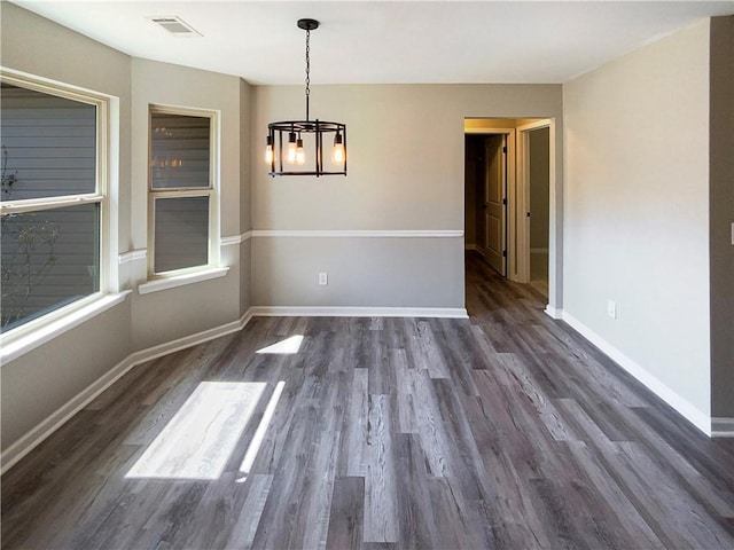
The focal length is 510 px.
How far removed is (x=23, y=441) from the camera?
2.60m

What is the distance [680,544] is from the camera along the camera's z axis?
75.0 inches

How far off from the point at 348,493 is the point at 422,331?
2.69m

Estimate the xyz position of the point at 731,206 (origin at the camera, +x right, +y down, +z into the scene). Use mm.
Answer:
(1981, -371, 2801)

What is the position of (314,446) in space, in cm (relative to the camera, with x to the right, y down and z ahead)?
(-27, 89, 267)

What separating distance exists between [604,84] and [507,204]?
3.13 meters

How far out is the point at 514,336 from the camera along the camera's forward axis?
184 inches

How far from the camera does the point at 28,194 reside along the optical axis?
283 centimetres

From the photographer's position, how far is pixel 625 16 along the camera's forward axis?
2908 mm

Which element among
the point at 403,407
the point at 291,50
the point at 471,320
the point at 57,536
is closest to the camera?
the point at 57,536

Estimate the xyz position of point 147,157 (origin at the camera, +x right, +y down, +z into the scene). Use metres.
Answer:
(-1.69, -0.91, 3.97)

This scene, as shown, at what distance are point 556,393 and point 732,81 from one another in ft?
6.70

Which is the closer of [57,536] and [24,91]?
[57,536]

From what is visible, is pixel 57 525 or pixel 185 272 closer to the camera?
pixel 57 525

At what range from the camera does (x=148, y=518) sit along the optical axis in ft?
6.78

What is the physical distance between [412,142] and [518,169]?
7.68 ft

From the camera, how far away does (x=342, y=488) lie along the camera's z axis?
2281mm

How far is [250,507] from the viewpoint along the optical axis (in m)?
2.15

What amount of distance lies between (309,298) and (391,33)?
9.43ft

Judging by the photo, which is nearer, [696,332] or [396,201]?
[696,332]

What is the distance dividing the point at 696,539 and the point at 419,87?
432 cm

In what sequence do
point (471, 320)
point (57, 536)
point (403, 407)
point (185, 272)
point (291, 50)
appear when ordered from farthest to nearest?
point (471, 320)
point (185, 272)
point (291, 50)
point (403, 407)
point (57, 536)

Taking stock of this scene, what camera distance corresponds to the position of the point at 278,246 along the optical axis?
5.32 m
